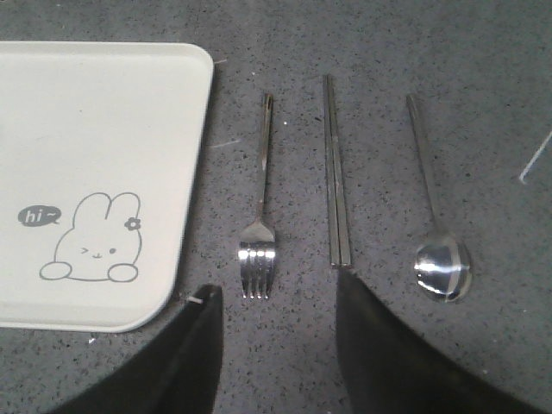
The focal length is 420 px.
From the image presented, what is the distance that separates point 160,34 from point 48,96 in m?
0.12

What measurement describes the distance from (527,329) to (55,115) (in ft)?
1.29

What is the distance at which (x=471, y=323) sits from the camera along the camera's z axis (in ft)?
0.88

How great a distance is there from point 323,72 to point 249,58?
0.07 metres

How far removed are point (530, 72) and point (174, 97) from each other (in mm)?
316

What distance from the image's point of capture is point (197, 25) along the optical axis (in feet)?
1.42

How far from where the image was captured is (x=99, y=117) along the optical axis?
1.207 feet

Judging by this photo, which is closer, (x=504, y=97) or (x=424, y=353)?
(x=424, y=353)

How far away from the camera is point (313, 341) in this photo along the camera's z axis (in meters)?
0.27

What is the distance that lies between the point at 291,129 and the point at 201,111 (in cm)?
7.7

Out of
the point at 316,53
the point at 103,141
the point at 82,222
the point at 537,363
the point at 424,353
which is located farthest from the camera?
the point at 316,53

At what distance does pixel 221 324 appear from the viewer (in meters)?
0.11

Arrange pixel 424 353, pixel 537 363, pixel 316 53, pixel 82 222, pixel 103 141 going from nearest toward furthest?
pixel 424 353 → pixel 537 363 → pixel 82 222 → pixel 103 141 → pixel 316 53

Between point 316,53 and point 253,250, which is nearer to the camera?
point 253,250

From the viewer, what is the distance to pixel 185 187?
325 mm

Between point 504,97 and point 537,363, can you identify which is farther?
point 504,97

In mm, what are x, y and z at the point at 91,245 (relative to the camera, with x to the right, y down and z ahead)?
(-129, 34, 304)

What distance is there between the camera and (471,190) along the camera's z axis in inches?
12.52

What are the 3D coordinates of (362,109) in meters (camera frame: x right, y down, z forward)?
(0.077, -0.075, 0.365)

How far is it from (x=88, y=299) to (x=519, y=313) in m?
0.28

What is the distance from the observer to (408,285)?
0.925ft

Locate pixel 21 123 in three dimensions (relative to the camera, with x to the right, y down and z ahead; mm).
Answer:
(-216, -63, 367)

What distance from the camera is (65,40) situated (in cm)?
42.6
